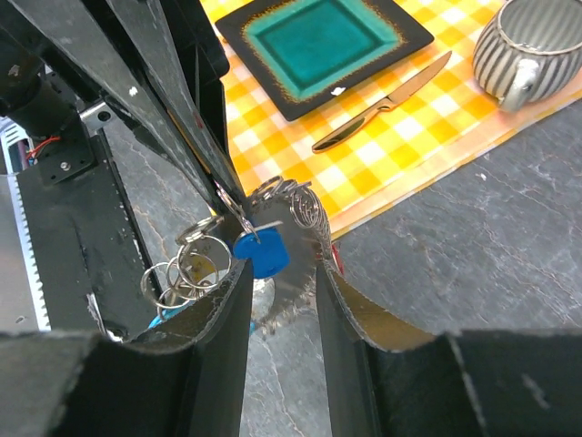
Suppose the small key @ 267,252 is centered in the frame; which way should the camera turn to center the knife @ 401,95 instead, left or right? Answer: Right
Moving straight at a fixed speed, which of the small key @ 267,252 or the knife @ 401,95 would take the camera more seconds to touch? Answer: The knife
If something struck the knife @ 401,95 on its right as seen in the photo, would the knife @ 401,95 move toward the middle or the edge of the frame? Answer: The middle
